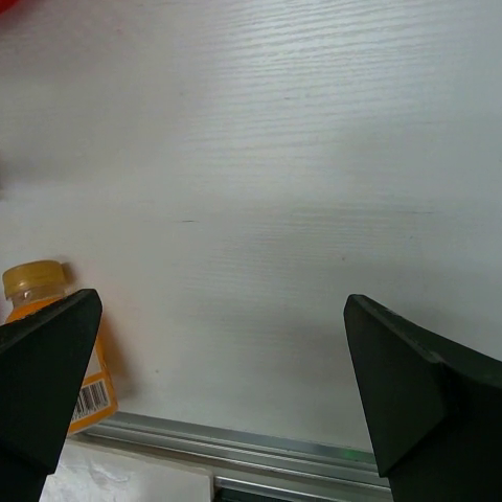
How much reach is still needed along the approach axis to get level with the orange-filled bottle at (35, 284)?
8.1 centimeters.
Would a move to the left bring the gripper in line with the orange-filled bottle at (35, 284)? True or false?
True.
